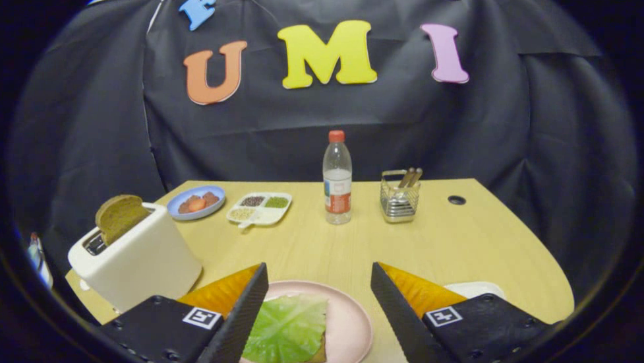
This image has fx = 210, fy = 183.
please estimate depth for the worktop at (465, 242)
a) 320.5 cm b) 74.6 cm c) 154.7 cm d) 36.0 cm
d
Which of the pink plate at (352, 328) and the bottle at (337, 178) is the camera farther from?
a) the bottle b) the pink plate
a
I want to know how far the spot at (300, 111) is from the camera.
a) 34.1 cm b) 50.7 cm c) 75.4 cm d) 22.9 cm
c
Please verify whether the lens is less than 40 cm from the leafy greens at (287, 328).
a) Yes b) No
a
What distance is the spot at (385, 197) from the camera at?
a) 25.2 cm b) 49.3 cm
b
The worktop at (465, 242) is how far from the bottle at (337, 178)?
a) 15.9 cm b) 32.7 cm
b
